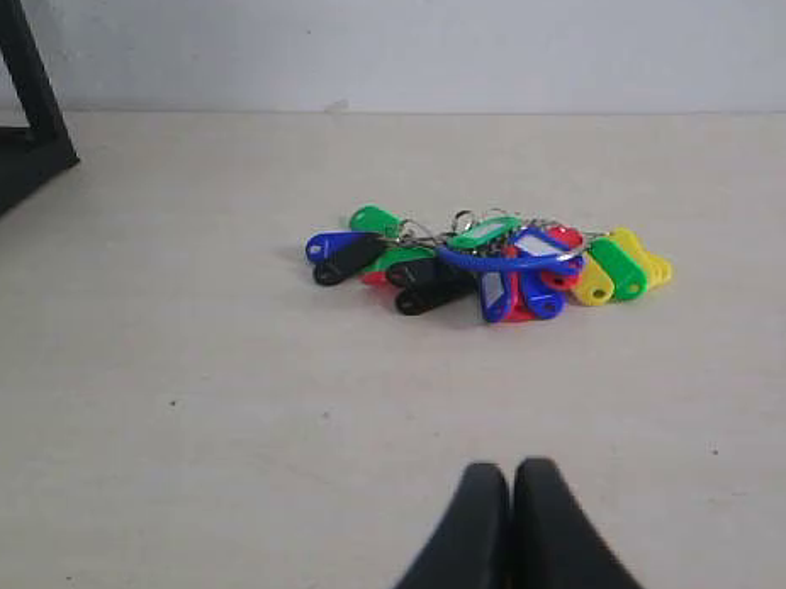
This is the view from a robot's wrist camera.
the green tag at (628,277) distance from fingertips:
0.35 m.
